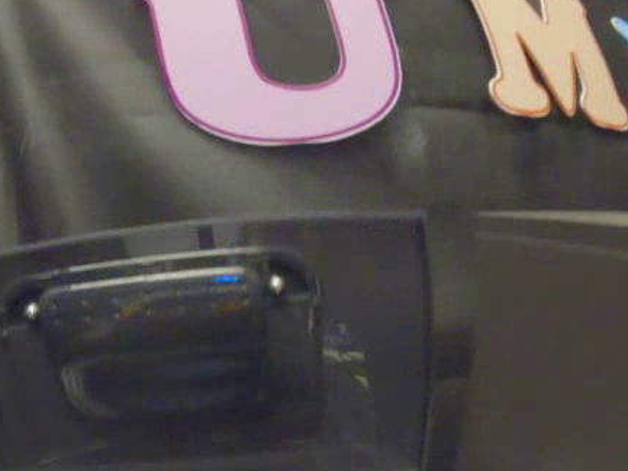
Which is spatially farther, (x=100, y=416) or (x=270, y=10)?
(x=270, y=10)

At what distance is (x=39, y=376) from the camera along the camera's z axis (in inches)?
9.50

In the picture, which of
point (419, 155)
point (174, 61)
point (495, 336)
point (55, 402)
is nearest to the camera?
point (55, 402)

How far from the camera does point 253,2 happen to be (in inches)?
19.11

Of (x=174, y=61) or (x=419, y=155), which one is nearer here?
(x=174, y=61)

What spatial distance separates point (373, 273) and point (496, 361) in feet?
0.359

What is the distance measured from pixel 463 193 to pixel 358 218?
31.0 cm

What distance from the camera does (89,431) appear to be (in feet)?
0.828

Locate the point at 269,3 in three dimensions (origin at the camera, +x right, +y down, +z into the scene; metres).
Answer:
(-0.023, -0.309, 0.489)

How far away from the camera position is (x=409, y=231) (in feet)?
0.972

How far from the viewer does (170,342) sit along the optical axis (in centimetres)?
26.0

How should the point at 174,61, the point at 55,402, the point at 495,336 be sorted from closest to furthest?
the point at 55,402
the point at 495,336
the point at 174,61

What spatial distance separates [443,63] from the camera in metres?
0.526

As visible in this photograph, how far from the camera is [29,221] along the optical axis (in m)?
0.423

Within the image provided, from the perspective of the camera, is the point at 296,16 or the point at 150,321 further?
the point at 296,16

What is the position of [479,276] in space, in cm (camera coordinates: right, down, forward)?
(11.5, 2.5, 31.4)

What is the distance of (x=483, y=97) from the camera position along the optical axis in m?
0.540

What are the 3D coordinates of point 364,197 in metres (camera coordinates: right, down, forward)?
(0.058, -0.049, 0.530)

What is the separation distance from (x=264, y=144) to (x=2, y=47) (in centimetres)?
32.9

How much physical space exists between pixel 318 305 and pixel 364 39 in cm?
38.4

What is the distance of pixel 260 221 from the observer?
273mm

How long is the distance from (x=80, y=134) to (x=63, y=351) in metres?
0.321

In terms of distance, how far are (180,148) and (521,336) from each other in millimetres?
386
